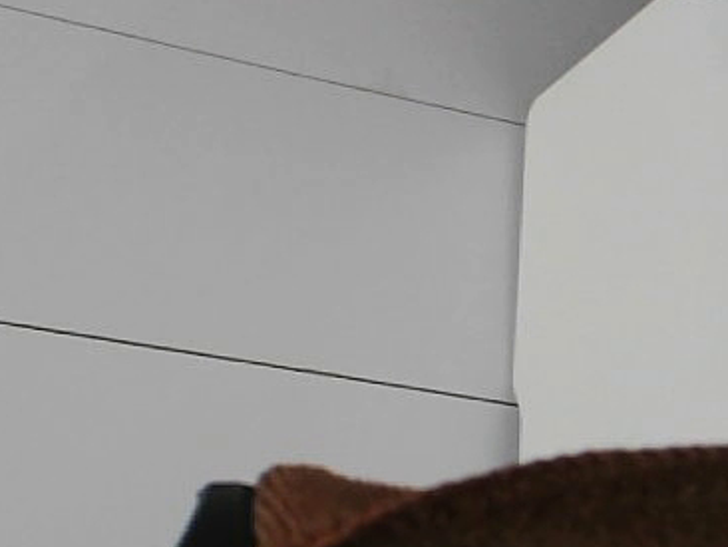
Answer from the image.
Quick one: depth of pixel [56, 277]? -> Roughly 42.1 in from the viewpoint.
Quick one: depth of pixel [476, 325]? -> Roughly 49.5 in from the viewpoint.
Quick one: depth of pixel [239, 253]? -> Roughly 45.8 in from the viewpoint.
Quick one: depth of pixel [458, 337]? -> Roughly 49.0 in from the viewpoint.
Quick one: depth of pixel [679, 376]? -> Roughly 38.5 in from the viewpoint.
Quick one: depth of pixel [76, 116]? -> Roughly 44.9 in from the viewpoint.
